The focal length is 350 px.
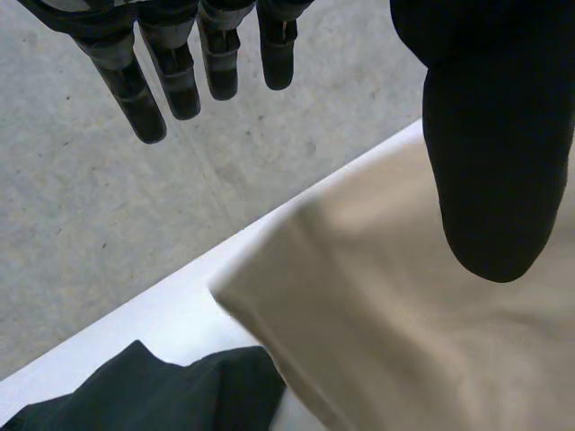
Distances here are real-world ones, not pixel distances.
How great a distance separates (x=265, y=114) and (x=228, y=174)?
0.443 feet

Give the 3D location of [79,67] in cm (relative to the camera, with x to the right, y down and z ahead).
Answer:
(-30.9, -22.4, 51.7)

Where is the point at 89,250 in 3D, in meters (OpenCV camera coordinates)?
(-0.313, 0.051, 0.550)

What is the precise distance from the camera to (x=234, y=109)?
2.084 feet

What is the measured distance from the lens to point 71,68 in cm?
51.3

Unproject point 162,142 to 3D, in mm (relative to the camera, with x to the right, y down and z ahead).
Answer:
(-209, -127, 583)

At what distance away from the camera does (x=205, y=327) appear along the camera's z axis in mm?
405

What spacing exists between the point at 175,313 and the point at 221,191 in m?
0.248

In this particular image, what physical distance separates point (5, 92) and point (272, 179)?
1.391 ft

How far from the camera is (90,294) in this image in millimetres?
558

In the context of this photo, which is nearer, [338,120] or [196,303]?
[196,303]

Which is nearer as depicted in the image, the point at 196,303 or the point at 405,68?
the point at 196,303

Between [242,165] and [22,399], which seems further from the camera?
[242,165]

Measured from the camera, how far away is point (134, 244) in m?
0.582

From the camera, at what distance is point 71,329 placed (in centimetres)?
55.0

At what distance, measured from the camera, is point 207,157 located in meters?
0.622

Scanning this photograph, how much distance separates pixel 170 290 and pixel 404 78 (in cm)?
68.8

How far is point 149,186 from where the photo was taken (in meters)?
0.582

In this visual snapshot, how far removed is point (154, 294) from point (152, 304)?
0.029 meters

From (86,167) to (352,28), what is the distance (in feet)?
1.912

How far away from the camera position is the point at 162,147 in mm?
585

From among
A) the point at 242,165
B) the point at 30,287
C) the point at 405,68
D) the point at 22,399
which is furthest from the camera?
the point at 405,68

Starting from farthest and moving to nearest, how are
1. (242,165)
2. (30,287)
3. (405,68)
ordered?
(405,68) > (242,165) > (30,287)
